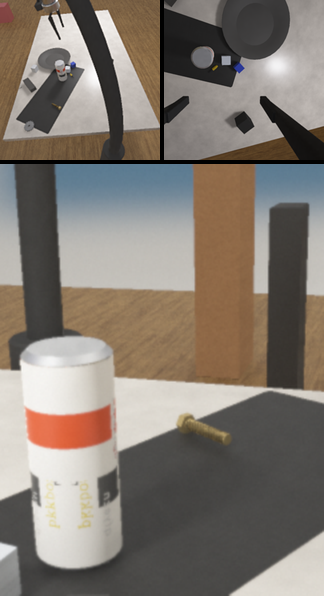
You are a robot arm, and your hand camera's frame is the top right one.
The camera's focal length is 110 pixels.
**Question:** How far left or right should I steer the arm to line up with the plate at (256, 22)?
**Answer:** My estimate is 9.0 centimeters right.

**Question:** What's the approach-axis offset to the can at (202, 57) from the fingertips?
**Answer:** 14.5 centimeters ahead.

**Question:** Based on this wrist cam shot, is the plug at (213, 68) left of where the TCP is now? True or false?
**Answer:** true

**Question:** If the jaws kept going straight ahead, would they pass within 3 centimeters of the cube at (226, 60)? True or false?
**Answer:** false

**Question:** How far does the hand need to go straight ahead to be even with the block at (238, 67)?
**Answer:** That'd be 27.2 centimeters.

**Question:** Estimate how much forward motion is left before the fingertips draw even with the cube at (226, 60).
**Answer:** Still 26.0 centimeters.

